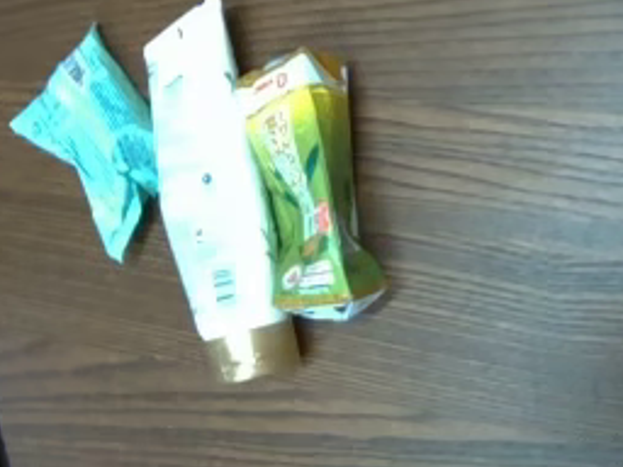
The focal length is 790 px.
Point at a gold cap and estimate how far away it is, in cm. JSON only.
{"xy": [249, 353], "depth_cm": 40.6}
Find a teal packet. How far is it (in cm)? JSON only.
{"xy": [86, 122], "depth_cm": 47.2}
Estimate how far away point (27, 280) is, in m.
0.512
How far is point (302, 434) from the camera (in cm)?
44.0
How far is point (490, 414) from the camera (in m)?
0.406
